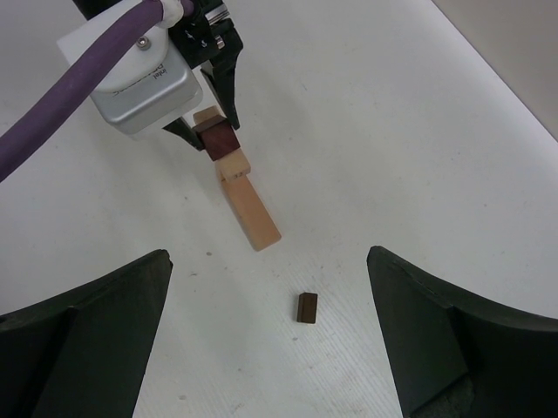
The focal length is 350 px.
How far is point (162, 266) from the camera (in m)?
0.140
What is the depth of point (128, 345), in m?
0.109
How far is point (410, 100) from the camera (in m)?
0.469
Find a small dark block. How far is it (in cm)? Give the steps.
Pixel: (307, 300)
Edge pixels: (306, 322), (308, 292)
Span in pixels = sqrt((308 - 306)^2 + (322 - 292)^2) = 30 px
Real span ≈ 2.9 cm
Distance = focal length * real span / span in pixels = 350 * 2.9 / 30 = 33.8 cm
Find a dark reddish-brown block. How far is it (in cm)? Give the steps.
Pixel: (215, 132)
Edge pixels: (208, 119), (228, 154)
Span in pixels = sqrt((228 - 208)^2 + (154 - 119)^2) = 40 px
Real span ≈ 3.6 cm
Distance = focal length * real span / span in pixels = 350 * 3.6 / 40 = 31.5 cm
